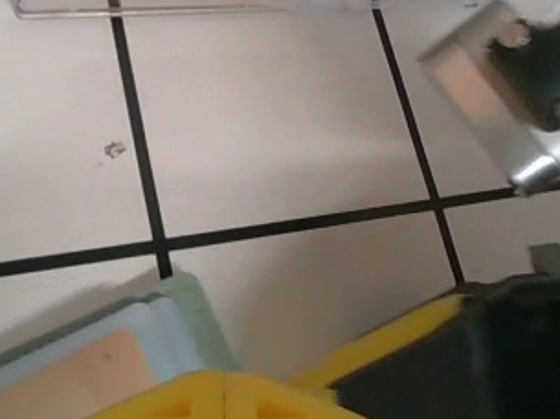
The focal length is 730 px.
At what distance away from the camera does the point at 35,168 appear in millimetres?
199

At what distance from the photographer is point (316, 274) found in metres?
0.23

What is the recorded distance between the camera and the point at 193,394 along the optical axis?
3.33 inches

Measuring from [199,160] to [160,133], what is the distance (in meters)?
0.01

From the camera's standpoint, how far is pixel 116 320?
197mm

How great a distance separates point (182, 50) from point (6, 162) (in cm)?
6.7

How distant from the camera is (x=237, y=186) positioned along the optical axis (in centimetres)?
22.4

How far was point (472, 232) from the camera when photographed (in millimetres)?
259

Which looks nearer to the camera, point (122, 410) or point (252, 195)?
point (122, 410)

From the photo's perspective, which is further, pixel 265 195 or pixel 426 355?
pixel 265 195

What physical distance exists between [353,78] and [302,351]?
0.10 meters

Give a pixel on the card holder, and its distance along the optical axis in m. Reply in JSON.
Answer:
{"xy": [63, 375], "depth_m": 0.188}

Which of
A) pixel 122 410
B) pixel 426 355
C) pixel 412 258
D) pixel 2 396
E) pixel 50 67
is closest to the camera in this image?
pixel 122 410

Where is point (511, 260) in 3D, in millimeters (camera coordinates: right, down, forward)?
(80, 17, 263)

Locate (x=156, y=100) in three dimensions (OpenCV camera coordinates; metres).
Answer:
(-0.038, -0.034, 0.220)

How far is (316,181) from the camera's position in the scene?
0.24m

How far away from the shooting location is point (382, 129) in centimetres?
25.4

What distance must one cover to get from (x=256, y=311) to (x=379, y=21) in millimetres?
120
